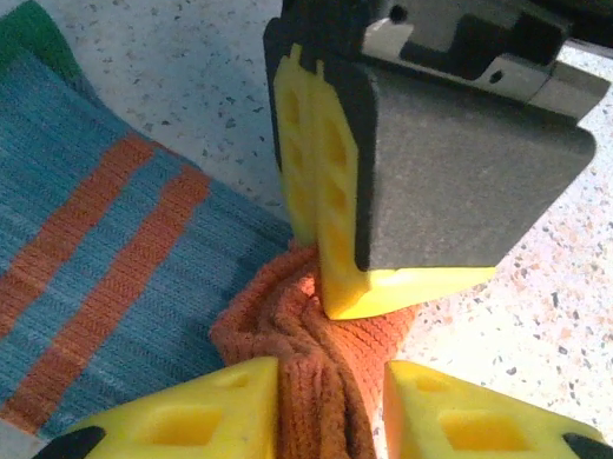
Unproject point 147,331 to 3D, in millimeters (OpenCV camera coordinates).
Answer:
(-40, 26, 119)

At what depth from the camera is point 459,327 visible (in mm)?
149

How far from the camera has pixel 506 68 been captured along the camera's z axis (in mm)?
76

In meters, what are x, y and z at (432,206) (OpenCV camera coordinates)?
(0.023, -0.004, 0.082)

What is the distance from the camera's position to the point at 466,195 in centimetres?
8.3

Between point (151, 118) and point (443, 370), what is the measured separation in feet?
0.41

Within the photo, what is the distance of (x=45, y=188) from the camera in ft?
0.42

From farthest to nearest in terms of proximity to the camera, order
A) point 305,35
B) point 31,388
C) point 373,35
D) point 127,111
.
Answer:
point 127,111 > point 31,388 > point 305,35 > point 373,35

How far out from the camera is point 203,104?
0.16m

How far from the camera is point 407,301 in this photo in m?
0.10

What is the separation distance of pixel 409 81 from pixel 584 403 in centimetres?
13.6

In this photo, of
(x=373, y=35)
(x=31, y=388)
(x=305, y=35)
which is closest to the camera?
(x=373, y=35)

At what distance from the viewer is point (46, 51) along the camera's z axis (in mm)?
141

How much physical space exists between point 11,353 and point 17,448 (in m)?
0.02

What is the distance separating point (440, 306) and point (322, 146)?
8.5cm

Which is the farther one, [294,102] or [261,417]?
[294,102]

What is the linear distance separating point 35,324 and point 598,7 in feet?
0.43

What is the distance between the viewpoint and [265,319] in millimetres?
113

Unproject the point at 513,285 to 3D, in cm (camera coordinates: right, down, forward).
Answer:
(7.3, 2.0, 15.9)

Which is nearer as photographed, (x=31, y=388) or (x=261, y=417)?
(x=261, y=417)

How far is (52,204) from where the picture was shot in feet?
0.41

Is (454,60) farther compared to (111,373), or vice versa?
(111,373)

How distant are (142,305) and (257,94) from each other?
3.36 inches
